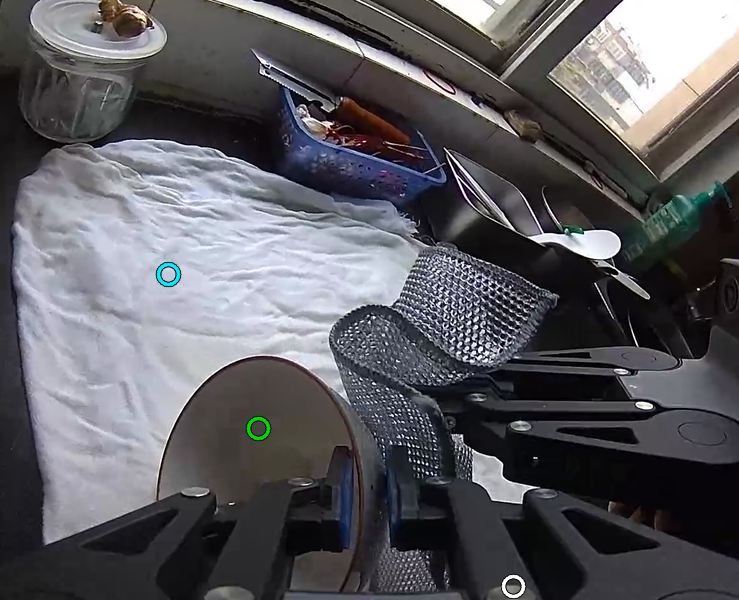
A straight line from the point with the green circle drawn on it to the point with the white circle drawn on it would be 13 centimeters long.
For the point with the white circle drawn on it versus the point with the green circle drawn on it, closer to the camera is the point with the white circle drawn on it.
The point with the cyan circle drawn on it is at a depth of 26 centimeters.
